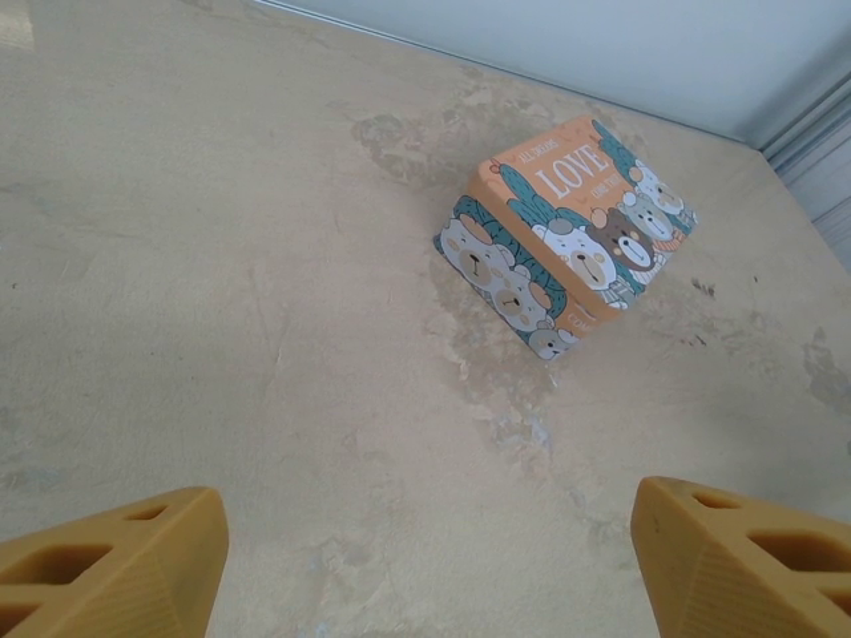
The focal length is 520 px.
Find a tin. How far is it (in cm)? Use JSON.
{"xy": [565, 239], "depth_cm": 32.3}
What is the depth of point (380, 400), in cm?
29.6
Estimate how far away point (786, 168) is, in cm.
79.7
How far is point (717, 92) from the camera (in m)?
0.774
